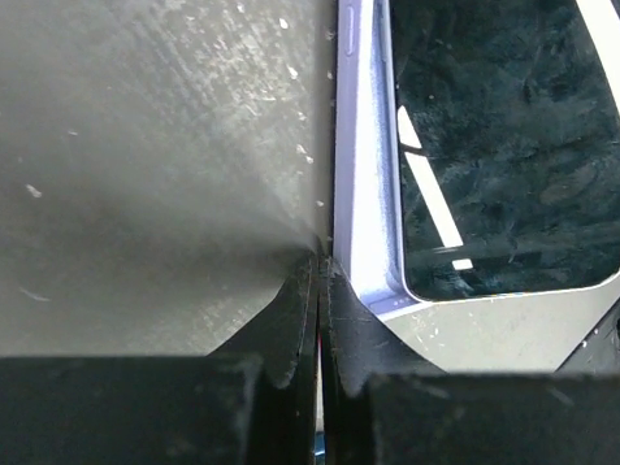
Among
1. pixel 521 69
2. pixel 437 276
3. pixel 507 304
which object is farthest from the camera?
pixel 507 304

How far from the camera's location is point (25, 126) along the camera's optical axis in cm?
9.8

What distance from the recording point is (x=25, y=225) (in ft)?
0.346

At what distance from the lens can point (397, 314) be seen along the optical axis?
18.0 centimetres

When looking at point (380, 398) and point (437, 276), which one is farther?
point (437, 276)

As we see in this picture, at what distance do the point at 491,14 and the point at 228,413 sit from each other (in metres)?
0.124

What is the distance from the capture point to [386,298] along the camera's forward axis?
173mm

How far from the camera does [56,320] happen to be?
11.7 cm

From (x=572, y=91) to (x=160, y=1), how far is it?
0.113 m

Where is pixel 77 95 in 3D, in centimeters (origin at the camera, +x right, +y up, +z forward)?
(-4.7, 2.8, 10.0)

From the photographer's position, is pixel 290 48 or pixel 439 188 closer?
pixel 290 48

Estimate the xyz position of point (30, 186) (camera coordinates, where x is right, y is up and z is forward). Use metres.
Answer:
(-0.057, 0.009, 0.103)

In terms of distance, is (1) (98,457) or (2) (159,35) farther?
(2) (159,35)

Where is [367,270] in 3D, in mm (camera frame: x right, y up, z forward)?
(18, -12, 162)

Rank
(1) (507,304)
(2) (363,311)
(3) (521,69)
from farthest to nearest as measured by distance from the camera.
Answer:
1. (1) (507,304)
2. (3) (521,69)
3. (2) (363,311)

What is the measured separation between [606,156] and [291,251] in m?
0.103

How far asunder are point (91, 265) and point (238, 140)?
45 mm

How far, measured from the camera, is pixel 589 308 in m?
0.273

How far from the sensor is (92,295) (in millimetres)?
120

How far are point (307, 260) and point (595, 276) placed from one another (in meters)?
0.115

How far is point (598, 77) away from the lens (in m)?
0.139

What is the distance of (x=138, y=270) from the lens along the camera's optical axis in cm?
12.3
